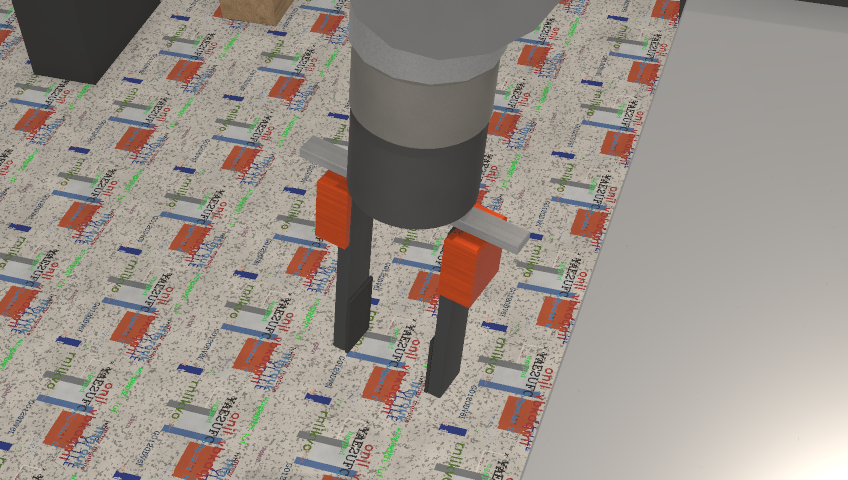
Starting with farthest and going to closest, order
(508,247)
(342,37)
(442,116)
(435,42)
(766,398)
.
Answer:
(342,37), (766,398), (508,247), (442,116), (435,42)

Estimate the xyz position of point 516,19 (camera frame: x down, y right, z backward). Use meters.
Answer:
(-0.088, 0.037, -0.566)

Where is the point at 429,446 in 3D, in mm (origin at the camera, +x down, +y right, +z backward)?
(318, 8, -2192)

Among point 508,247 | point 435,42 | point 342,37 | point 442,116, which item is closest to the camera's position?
point 435,42

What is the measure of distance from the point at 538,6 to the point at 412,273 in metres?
1.91

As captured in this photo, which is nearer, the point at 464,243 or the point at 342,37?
the point at 464,243

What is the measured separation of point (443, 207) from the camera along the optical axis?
26.10 inches

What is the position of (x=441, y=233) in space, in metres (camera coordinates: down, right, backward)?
(-0.012, 0.031, -2.532)

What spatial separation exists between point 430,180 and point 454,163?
0.01 metres

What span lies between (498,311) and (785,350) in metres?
1.30

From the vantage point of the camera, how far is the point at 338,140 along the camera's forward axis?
8.969ft

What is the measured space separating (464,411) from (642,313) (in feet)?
3.71

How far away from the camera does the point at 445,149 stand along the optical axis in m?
0.64

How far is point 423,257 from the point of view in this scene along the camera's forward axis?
249.1cm

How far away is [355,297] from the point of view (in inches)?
29.86

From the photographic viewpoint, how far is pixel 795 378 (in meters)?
1.07

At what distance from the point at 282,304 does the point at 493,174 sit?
0.48 metres

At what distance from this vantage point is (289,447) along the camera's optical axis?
7.235 ft

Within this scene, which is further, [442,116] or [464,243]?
[464,243]

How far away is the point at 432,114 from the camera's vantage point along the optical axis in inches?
24.35

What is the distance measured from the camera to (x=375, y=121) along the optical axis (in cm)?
63.1

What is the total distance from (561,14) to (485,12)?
8.120 feet

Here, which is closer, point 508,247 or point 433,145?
point 433,145
